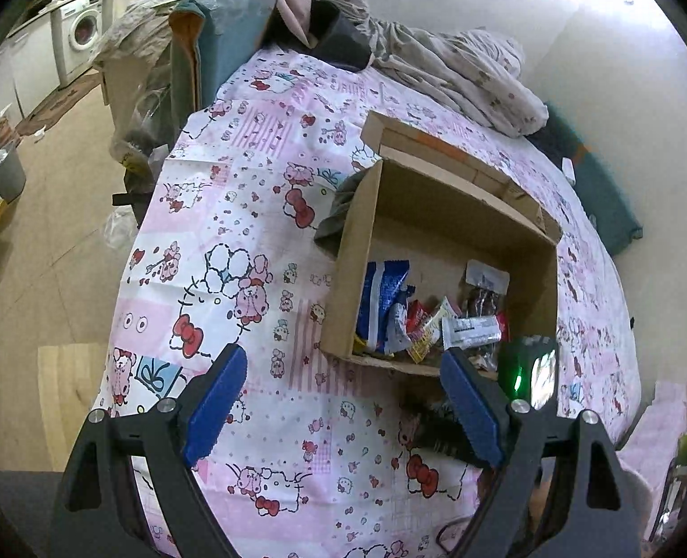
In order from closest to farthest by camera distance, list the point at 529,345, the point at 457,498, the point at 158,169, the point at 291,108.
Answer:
the point at 529,345 → the point at 457,498 → the point at 291,108 → the point at 158,169

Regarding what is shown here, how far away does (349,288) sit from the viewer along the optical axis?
0.234 meters

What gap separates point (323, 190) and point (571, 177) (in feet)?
4.122

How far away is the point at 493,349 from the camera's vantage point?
12.95 inches

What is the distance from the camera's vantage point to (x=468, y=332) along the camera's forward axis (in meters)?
0.297

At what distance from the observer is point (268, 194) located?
1.136 feet

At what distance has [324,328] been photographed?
28.4 centimetres

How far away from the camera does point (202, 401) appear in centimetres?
7.3

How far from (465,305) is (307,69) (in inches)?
26.60

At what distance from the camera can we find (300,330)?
286 millimetres

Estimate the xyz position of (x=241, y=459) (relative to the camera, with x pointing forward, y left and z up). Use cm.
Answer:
(20.6, 9.5, -17.0)

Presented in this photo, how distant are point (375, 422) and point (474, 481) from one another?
0.563 feet

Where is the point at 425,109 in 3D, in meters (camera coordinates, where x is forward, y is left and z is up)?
(0.680, -0.243, 0.498)

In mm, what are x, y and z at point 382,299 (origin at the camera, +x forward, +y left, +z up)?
(274, -39, -21)

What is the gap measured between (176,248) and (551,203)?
988mm

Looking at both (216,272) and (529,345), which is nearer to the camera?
(529,345)

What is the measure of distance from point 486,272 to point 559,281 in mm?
308

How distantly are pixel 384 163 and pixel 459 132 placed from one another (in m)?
0.602

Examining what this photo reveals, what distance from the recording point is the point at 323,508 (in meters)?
0.200

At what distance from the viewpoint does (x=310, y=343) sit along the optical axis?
285mm

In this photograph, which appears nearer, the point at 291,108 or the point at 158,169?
the point at 291,108

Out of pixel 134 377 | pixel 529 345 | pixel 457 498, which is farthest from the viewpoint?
pixel 457 498

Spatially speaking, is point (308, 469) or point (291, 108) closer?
point (308, 469)
